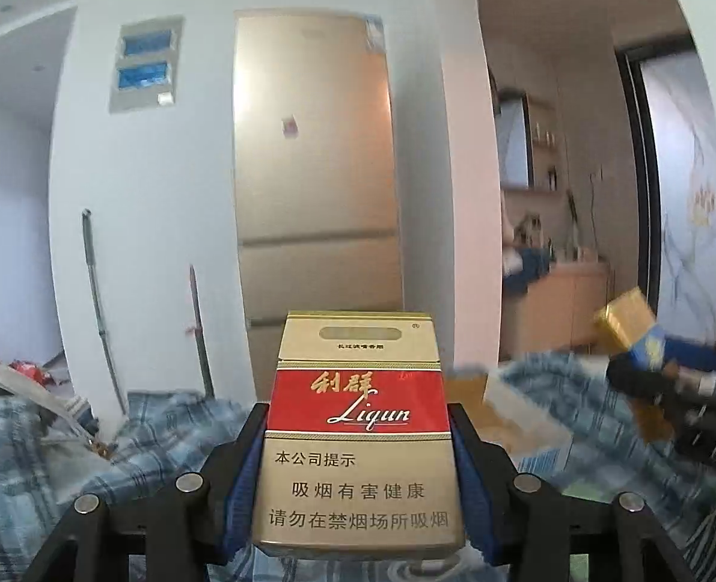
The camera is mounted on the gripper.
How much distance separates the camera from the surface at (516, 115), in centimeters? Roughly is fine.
190
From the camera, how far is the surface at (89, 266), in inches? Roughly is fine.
52
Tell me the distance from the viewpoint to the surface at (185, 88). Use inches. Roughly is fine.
53
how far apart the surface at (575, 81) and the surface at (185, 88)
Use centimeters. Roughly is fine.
227
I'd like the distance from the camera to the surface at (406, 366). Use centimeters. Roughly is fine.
12
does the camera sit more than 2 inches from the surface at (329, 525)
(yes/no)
yes
